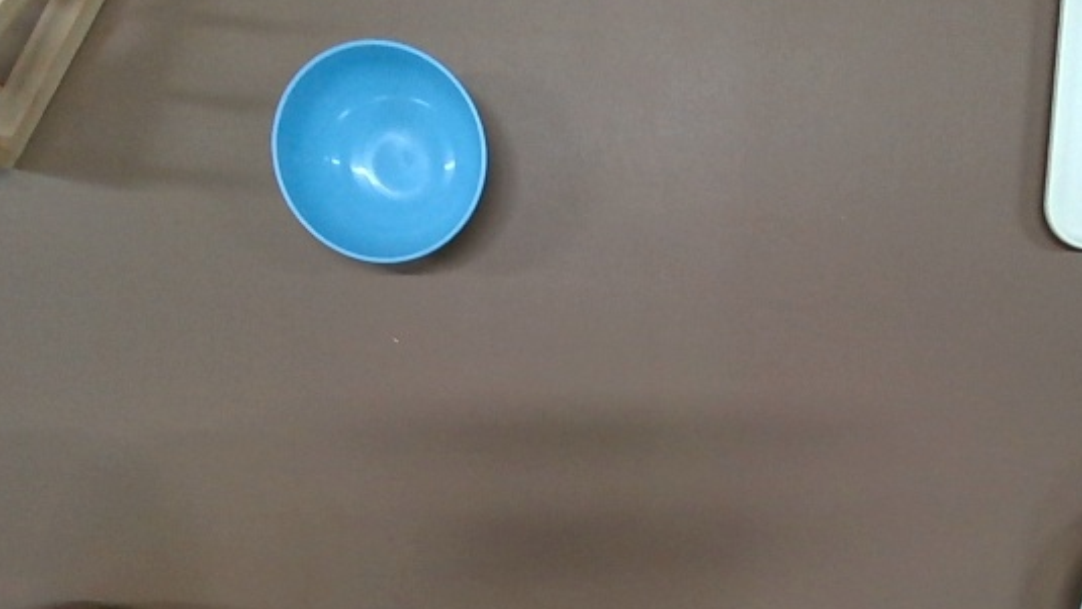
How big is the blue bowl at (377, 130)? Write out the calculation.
Actual size ≈ 13.8 cm
Edges: (379, 41), (379, 262)
Apparent size = 262 - 41 = 221 px
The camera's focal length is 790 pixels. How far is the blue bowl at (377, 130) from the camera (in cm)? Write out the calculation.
Distance from the camera = focal length × actual size / apparent size = 790 × 13.8 / 221 = 49.3 cm
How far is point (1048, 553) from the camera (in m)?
0.606
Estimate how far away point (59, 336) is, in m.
0.567
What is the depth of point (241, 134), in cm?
53.9
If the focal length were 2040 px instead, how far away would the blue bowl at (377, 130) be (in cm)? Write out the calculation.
Distance from the camera = focal length × actual size / apparent size = 2040 × 13.8 / 221 = 127.4 cm
